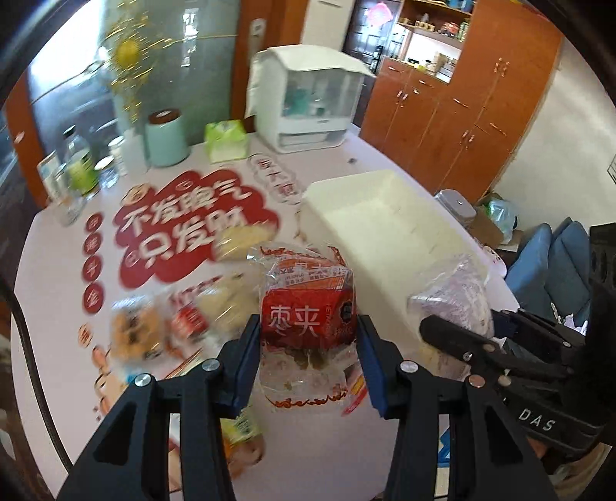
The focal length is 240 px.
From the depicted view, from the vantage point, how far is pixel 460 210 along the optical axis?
1.21 metres

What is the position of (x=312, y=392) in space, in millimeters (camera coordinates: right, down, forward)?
(3, 66, 107)

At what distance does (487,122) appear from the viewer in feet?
3.54

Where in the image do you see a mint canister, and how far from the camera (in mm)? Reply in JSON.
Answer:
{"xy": [166, 139], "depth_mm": 435}

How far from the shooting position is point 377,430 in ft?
0.83

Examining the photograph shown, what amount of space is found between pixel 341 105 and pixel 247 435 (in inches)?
28.77

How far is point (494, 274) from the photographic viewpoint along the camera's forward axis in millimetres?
480

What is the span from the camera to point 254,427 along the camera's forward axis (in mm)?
223

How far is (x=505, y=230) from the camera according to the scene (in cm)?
121.2

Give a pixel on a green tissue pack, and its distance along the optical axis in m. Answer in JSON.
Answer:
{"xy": [225, 139], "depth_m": 0.488}

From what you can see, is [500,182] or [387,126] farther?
[387,126]

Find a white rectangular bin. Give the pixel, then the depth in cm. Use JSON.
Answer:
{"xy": [389, 227], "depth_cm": 48.2}

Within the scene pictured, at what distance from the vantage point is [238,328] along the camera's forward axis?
277mm

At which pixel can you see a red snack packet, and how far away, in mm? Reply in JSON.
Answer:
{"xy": [308, 308], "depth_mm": 100}

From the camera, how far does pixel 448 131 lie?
138.7 centimetres

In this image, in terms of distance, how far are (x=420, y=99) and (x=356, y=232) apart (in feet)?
5.93

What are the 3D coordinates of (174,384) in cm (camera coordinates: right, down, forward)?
(-4.7, 4.3, 6.6)

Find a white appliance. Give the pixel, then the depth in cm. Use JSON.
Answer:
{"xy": [308, 96], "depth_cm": 48.7}

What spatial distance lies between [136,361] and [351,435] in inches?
11.43

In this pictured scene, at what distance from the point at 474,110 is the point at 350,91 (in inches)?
54.87

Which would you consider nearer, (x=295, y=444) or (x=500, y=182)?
(x=295, y=444)
